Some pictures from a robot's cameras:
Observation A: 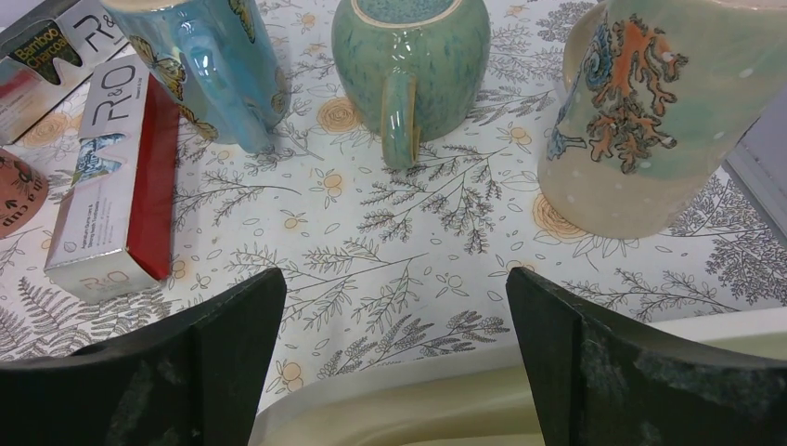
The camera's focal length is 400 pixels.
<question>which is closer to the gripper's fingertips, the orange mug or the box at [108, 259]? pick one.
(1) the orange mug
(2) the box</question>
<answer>2</answer>
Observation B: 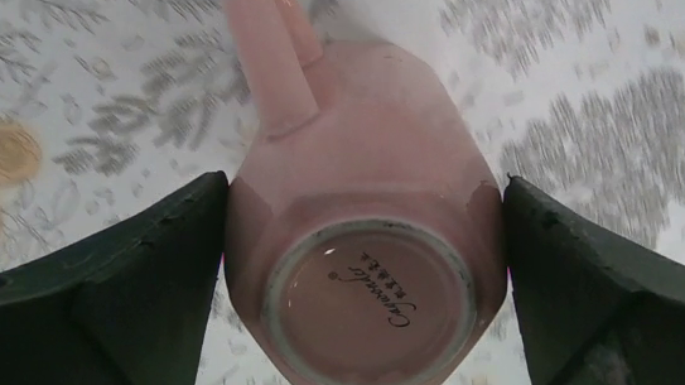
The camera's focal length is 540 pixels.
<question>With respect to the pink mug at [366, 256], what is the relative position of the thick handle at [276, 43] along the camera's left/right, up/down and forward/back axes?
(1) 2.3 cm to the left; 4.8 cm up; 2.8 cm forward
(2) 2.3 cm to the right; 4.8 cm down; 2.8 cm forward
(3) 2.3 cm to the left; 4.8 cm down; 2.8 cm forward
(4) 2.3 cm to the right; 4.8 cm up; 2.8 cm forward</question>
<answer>1</answer>
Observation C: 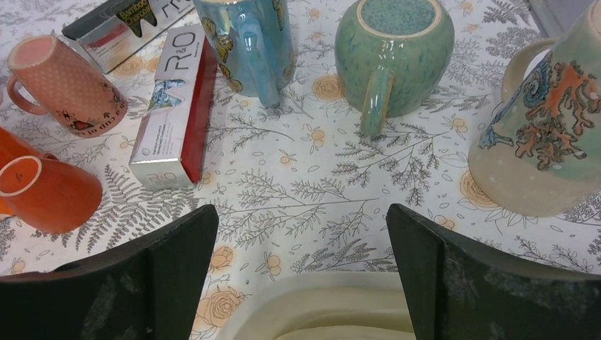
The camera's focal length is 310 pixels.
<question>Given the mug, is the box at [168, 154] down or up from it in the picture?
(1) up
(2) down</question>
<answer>2</answer>
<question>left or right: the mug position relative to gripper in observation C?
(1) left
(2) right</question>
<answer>1</answer>
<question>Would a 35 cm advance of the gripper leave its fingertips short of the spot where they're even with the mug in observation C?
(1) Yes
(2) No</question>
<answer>2</answer>
